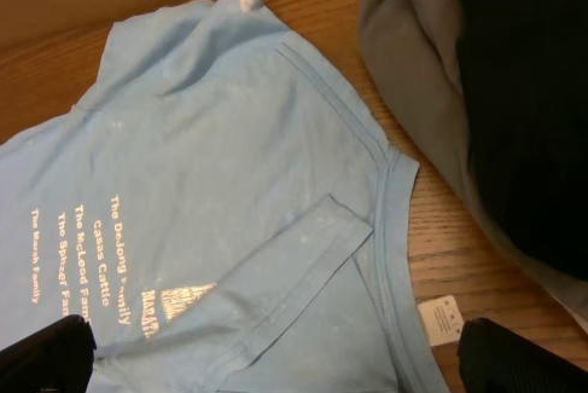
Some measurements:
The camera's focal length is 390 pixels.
**Question:** Lateral offset direction of the cloth @ (186, 214) relative to the TCP: left or right?
A) right
B) left
**Answer:** B

**Question:** Which way should the end effector shift to line up with the white tag, left or right?
A) left
B) right
**Answer:** B

**Question:** how far are the fingertips from the grey garment @ (425, 103)?
A) 9.0 centimeters
B) 12.8 centimeters
C) 26.4 centimeters
D) 18.4 centimeters
**Answer:** D

**Question:** Forward gap along the tool axis between gripper tips and the cloth @ (186, 214)?
A) 14.0 centimeters
B) 21.2 centimeters
**Answer:** B

**Question:** How far ahead, along the approach direction, is the white tag from the gripper fingers?
A) 2.9 centimeters
B) 5.9 centimeters
C) 12.0 centimeters
D) 1.4 centimeters
**Answer:** C

